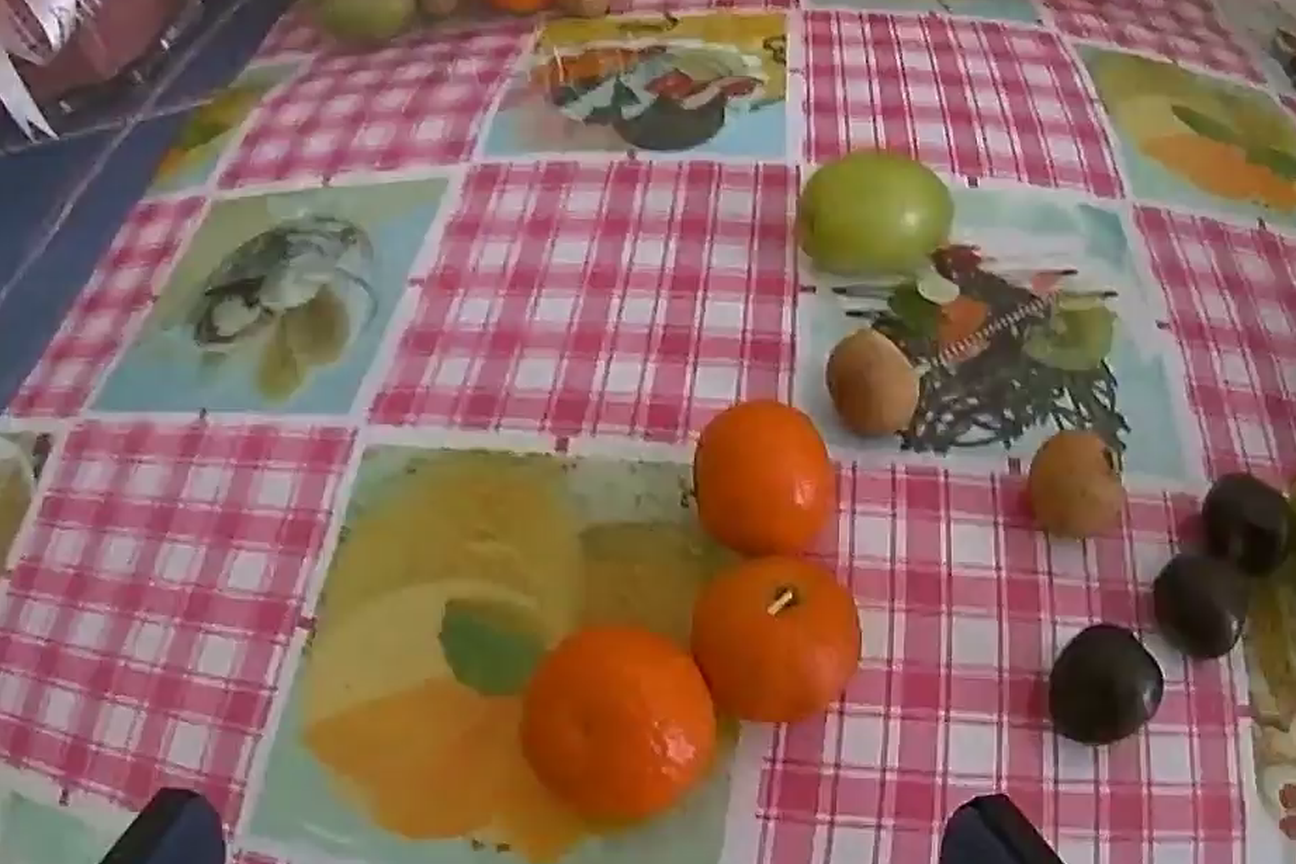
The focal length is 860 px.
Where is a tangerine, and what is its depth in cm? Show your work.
Location: (617, 717)
Edge pixels: (556, 646), (680, 797)
Size in pixels = sqrt((680 - 556)^2 + (797 - 646)^2) = 195 px
Actual size: about 3.9 cm
Distance = focal length * actual size / size in pixels = 860 * 3.9 / 195 = 17.2 cm
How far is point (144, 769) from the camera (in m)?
0.21
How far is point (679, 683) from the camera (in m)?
0.17
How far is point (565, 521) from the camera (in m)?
0.22
